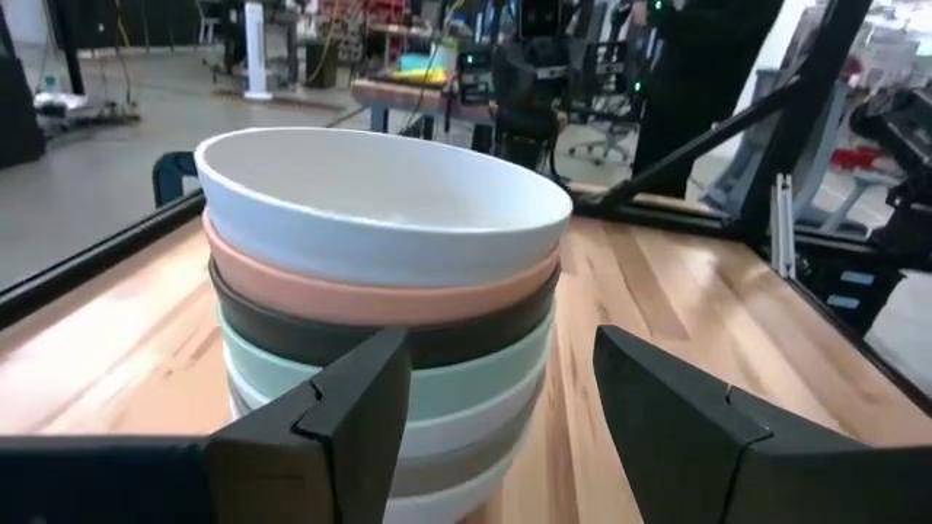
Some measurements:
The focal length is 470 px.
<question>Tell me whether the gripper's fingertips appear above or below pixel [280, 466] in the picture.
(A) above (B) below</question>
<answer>A</answer>
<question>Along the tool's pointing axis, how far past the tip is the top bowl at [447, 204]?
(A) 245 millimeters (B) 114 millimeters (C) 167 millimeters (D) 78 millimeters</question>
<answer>C</answer>
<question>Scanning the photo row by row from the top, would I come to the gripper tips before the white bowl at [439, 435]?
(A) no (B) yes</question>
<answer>B</answer>
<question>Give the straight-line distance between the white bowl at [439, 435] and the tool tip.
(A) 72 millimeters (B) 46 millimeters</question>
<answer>A</answer>
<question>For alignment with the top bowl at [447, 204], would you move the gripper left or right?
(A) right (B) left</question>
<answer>B</answer>
